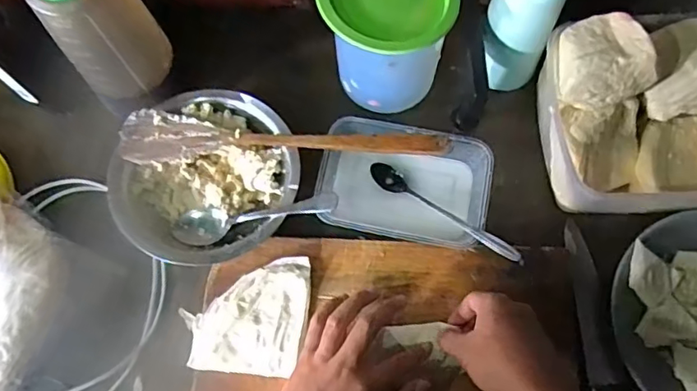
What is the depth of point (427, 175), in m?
0.547
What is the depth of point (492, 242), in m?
0.552
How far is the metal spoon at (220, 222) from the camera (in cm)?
55.2
